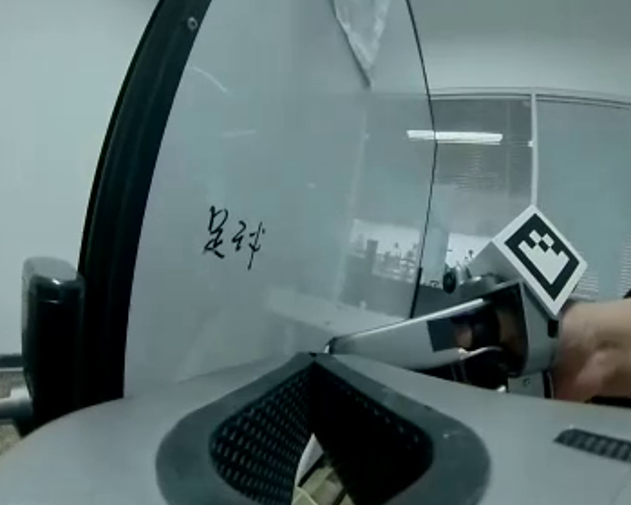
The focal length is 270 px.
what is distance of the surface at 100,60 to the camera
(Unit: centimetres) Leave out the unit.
117.9
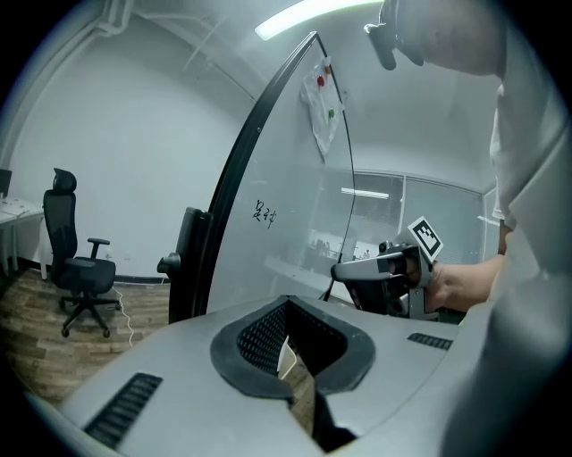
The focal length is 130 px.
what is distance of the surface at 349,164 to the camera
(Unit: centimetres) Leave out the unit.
70.3
